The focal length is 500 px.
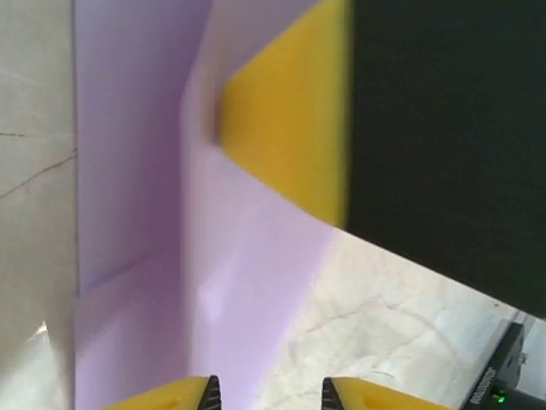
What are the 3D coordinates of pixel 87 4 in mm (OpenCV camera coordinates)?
(-36, -39, 96)

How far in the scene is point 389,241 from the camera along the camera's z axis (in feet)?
0.24

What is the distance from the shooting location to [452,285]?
0.30 m

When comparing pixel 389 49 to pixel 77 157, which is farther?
pixel 77 157

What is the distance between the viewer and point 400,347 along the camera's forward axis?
25.2 centimetres

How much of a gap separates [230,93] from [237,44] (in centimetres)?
3.5

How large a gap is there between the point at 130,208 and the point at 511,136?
79 millimetres

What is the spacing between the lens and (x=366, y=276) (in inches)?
8.22

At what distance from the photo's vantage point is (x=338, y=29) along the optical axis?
0.07 m

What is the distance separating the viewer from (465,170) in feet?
0.22

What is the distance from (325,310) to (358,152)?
0.404ft

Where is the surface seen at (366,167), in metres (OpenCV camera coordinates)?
(0.014, -0.006, 0.074)

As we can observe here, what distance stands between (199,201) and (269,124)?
45 millimetres

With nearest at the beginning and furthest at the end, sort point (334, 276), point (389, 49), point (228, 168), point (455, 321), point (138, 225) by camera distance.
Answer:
1. point (389, 49)
2. point (138, 225)
3. point (228, 168)
4. point (334, 276)
5. point (455, 321)

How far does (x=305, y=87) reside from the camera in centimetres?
7.9

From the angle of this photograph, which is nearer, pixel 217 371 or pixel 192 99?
pixel 192 99

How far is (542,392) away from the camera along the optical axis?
657mm

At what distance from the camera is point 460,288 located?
316 mm

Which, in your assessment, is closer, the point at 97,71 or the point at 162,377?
the point at 97,71

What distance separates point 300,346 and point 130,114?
107mm

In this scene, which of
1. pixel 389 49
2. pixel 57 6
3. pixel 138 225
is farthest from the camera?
pixel 138 225

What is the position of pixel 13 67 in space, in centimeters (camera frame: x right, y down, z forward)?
(-4.6, -2.4, 8.7)
